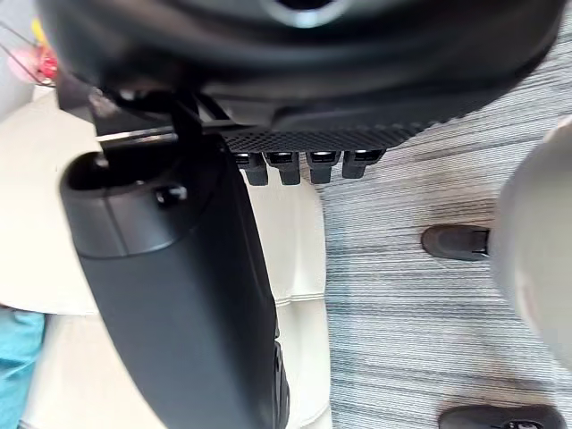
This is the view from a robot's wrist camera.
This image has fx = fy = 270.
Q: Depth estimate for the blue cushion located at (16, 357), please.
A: 37.1 centimeters.
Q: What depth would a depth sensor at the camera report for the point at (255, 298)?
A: 6.3 centimeters.
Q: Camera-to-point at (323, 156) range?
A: 11.5 centimeters.
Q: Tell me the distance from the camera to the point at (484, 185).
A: 53.3 centimeters.
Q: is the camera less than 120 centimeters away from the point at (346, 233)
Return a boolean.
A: True
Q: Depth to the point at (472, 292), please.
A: 52.5 centimeters.
